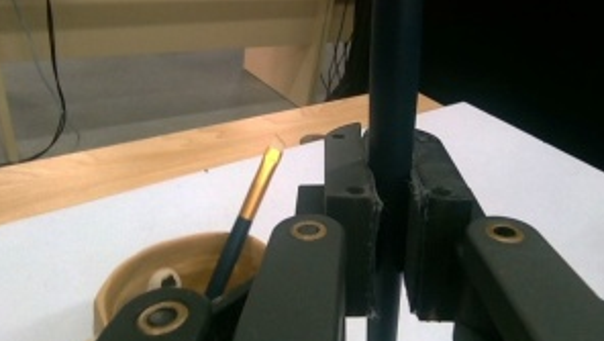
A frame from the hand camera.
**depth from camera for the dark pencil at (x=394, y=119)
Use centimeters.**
8.0 cm

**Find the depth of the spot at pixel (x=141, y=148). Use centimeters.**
43.4 cm

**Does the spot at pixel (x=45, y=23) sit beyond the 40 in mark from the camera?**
Yes

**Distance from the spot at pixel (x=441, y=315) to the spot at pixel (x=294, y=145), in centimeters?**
40.0 cm

